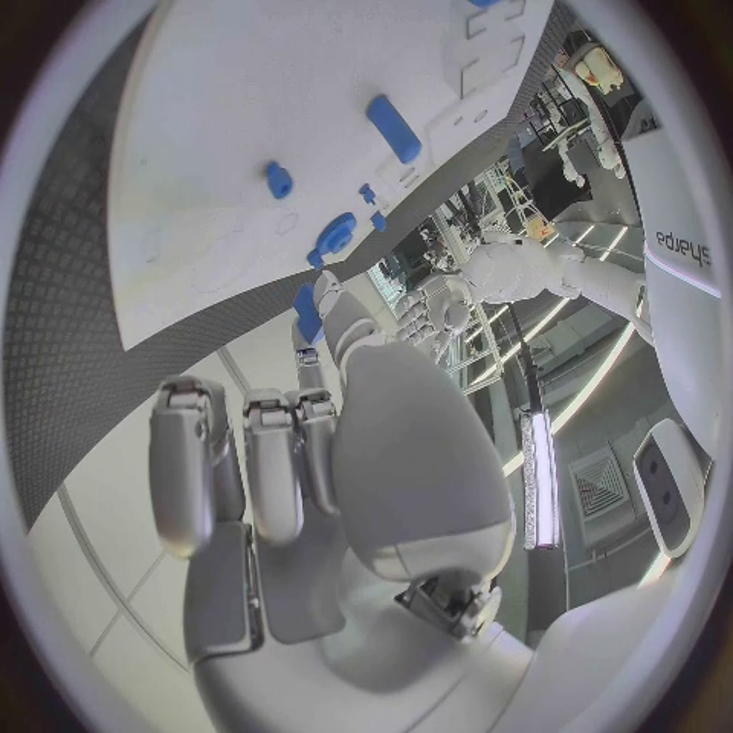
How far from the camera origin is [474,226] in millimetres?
697

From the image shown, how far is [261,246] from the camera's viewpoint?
0.171m

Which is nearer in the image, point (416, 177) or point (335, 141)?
point (335, 141)

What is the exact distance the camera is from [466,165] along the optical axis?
34.5cm

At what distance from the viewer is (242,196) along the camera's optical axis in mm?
100

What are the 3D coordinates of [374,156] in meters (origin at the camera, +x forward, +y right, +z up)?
(0.160, 0.015, 0.163)

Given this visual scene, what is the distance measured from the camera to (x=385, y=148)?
0.157 m

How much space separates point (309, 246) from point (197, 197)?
0.183 meters

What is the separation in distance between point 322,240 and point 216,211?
16.1cm

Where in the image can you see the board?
(229, 93)

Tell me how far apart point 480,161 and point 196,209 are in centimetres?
59.0

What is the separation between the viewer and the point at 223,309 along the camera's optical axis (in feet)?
0.713

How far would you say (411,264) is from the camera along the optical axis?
1912 mm

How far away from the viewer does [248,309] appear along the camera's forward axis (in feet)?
0.910

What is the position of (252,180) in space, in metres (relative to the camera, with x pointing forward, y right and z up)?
(0.096, -0.065, 0.090)

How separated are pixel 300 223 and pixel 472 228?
2.665ft

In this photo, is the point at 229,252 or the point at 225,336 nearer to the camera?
the point at 229,252

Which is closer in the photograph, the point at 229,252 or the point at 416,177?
the point at 229,252
